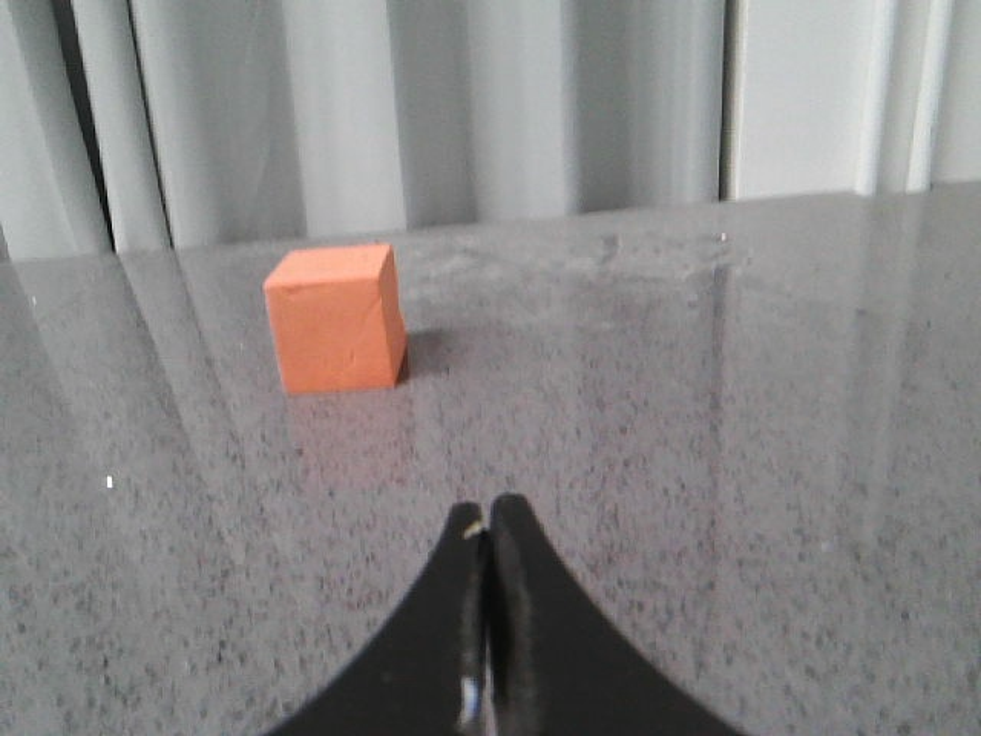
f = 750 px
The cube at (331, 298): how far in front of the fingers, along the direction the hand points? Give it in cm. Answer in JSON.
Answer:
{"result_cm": 25.8}
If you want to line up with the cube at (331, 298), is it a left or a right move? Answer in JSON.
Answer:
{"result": "left"}
